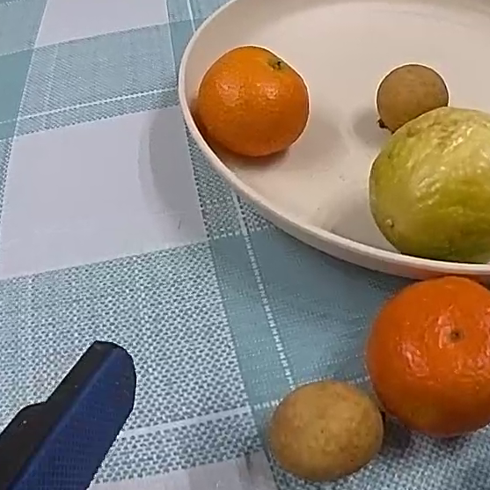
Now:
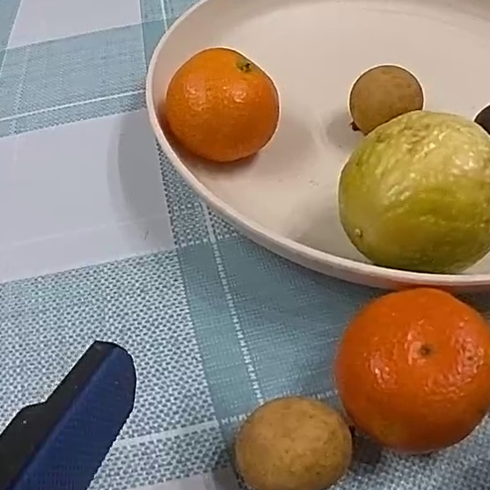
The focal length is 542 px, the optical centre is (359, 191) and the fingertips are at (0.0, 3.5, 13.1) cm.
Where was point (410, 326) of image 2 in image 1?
[440, 312]
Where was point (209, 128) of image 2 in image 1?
[242, 124]
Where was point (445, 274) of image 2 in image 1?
[473, 264]
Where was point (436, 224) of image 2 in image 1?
[464, 215]
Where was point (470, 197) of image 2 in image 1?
out of view
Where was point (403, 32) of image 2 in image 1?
[427, 32]
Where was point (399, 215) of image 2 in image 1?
[429, 206]
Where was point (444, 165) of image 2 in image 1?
[472, 159]
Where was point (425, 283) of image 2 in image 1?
[453, 272]
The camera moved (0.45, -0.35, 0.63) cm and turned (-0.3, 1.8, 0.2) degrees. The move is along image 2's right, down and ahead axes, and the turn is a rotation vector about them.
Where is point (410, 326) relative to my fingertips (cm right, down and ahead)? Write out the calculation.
In image 1: (440, 312)
Lens distortion: small
With the camera's turn undone = (440, 312) rotated by (0.3, -1.8, -0.2) degrees = (423, 308)
Shift in y = 308 − 326 = -18 px
Pixels from centre = 308 − 191 = 117 px
Depth = (focal length × move down − pixels from centre × move ahead) / shift = (542 × (-0.35) − 117 × 0.63) / (-18) = (-189.7 − 73.71) / (-18) = -263.41 / (-18) = 14.6 cm
Right of the camera = (x − centre x) × depth / focal length = (410 − 359) × 14.6 / 542 = 1.4 cm
Down from the camera = (y − centre y) × depth / focal length = (326 − 191) × 14.6 / 542 = 3.6 cm
Offset = (right, down, depth) − fingertips = (1.4, 3.6, 14.6) − (0.0, 3.5, 13.1) = (1.4, 0.1, 1.5) cm
Between the fingers? maybe
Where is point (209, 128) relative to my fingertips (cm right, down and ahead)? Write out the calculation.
In image 1: (242, 124)
Lens distortion: too large to triangulate
Depth ≈ 19.5 cm
Right of the camera = (x − centre x) × depth / focal length = (209 − 359) × 19.5 / 542 = -5.4 cm
Down from the camera = (y − centre y) × depth / focal length = (128 − 191) × 19.5 / 542 = -2.3 cm
Offset = (right, down, depth) − fingertips = (-5.4, -2.3, 19.5) − (0.0, 3.5, 13.1) = (-5.4, -5.8, 6.4) cm
Between the fingers? no
